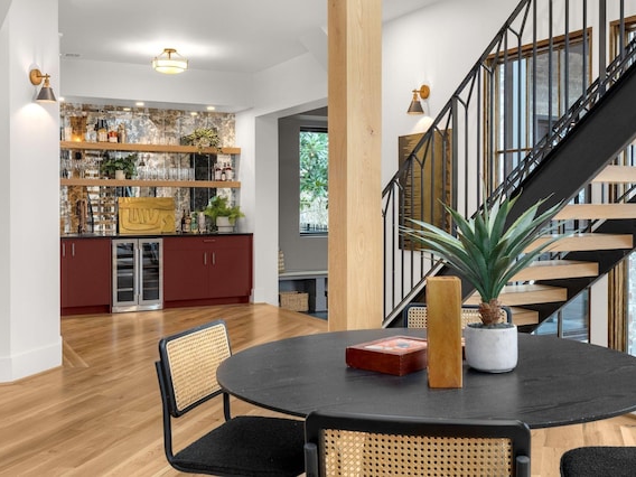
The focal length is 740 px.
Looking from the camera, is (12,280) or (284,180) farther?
(284,180)

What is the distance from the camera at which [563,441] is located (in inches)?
156

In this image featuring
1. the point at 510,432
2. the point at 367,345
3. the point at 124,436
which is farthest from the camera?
the point at 124,436

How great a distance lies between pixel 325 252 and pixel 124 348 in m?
5.15

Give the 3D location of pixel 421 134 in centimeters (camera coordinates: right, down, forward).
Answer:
(87, -87, 623)

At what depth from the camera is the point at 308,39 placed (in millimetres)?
7400

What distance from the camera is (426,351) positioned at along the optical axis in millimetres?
2285

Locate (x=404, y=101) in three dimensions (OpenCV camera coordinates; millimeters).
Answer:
(766, -1210, 6542)

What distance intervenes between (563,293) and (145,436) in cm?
260

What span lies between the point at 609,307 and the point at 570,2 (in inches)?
80.2

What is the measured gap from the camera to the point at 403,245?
5.87 m

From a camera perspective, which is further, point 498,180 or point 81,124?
point 81,124

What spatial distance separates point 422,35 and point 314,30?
1.28m

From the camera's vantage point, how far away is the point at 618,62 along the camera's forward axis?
3.87m

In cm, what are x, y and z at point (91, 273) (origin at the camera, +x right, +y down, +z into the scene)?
(-263, 41, 864)

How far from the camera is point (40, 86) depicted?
5674 millimetres

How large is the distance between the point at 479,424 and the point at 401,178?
4986 mm

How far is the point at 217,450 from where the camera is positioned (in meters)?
2.29

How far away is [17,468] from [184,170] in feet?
21.8

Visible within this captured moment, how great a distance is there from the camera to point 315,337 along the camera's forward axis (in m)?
2.77

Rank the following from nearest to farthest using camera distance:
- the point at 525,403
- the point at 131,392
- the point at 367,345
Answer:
the point at 525,403 → the point at 367,345 → the point at 131,392

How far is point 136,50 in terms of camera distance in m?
8.13

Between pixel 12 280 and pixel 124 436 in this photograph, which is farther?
pixel 12 280
